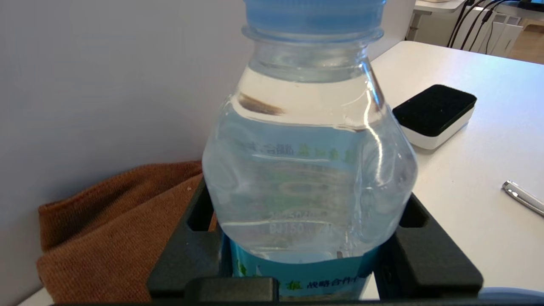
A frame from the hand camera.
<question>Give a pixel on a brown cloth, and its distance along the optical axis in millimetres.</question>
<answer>(119, 230), 165 mm</answer>
